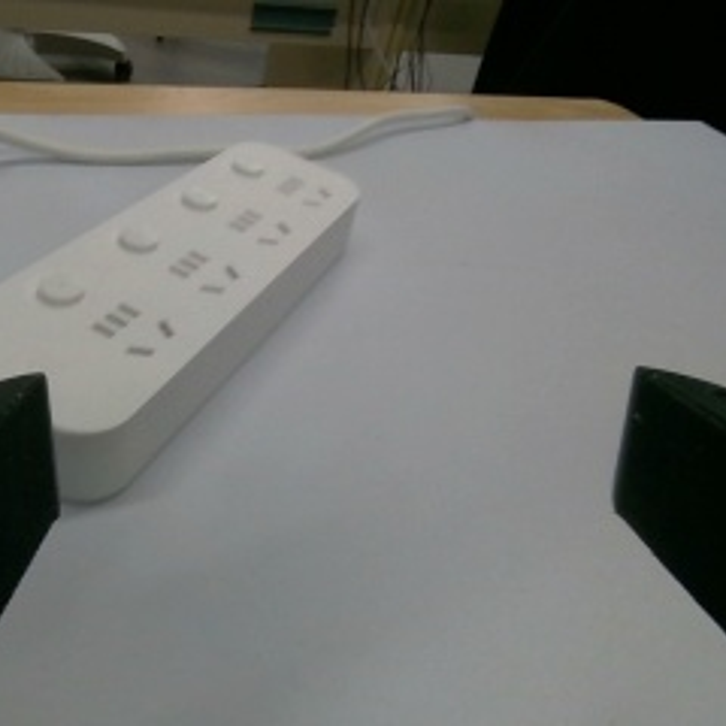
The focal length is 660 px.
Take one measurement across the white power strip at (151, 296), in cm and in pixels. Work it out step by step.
Actual span ≈ 7.3 cm
Opposite edges: (85, 234), (231, 371)
Apparent span = √((231 − 85)² + (371 − 234)²) = 200 px
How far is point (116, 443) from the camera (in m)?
0.184
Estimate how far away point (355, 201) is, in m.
0.303
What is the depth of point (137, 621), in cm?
17.2
